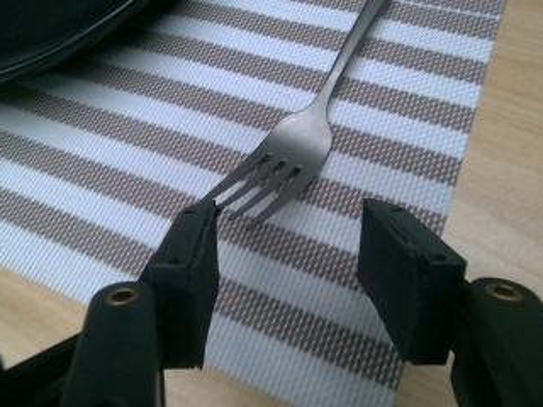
Q1. So how far away from us is the surface at (129, 65) in this picture?
A1. 6.2 in

Q2. Tell me the distance from the viewpoint to the fork at (299, 143).
A2. 5.1 in

Q3. Say the depth of the surface at (418, 292).
A3. 2.8 in

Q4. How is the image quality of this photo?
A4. The photo is a little soft and grainy, but the main objects are still easy to make out.

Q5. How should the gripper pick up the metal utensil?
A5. Grip it firmly by the handle and lift it gently, without dragging the mat along.

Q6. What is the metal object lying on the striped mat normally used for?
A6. Eating food

